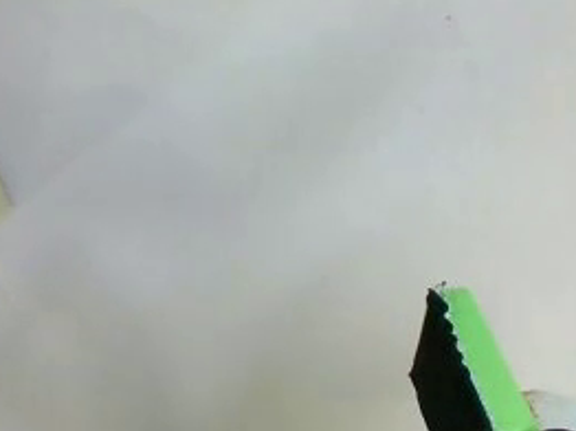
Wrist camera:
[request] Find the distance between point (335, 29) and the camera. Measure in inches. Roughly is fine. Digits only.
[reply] 9
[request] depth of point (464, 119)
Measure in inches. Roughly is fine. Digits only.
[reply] 9
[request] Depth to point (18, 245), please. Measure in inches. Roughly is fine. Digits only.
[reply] 9
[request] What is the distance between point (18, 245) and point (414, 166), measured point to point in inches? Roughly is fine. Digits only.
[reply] 5
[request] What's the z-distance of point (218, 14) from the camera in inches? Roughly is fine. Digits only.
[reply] 9
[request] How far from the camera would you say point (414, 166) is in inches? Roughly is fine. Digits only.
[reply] 9
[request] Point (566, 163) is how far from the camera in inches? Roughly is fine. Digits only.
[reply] 9
